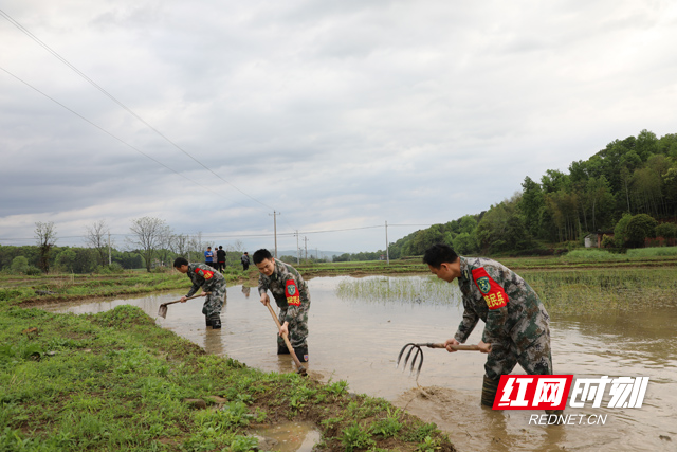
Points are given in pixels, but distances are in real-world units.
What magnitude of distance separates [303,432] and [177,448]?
3.66ft

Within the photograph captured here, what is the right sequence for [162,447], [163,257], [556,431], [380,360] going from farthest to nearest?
[163,257], [380,360], [556,431], [162,447]

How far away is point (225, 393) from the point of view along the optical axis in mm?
4398

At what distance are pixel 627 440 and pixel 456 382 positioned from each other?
2018mm

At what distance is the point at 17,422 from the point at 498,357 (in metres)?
4.41

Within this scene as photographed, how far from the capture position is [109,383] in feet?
14.7

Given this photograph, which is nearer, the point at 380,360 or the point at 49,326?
the point at 380,360

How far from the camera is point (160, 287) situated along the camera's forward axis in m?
20.6

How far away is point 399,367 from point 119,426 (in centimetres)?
382

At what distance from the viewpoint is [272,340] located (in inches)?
318

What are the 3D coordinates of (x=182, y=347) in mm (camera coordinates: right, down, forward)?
(-2628, 2049, 6898)

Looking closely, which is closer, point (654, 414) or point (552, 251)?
point (654, 414)

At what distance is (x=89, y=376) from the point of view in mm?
4773

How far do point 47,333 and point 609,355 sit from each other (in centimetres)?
979

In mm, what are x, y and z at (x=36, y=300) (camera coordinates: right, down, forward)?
(-11745, 2880, 15930)

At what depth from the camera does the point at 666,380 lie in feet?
16.7

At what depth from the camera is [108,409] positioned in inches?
146

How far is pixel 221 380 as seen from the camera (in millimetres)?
4855

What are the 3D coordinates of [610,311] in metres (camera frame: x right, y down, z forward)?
(6.73, 2.12, 10.12)

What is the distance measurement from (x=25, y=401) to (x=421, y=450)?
3.67 m

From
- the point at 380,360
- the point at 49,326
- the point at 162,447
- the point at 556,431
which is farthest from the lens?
the point at 49,326

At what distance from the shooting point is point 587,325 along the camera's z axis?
8.59 meters

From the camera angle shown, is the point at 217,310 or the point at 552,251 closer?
the point at 217,310
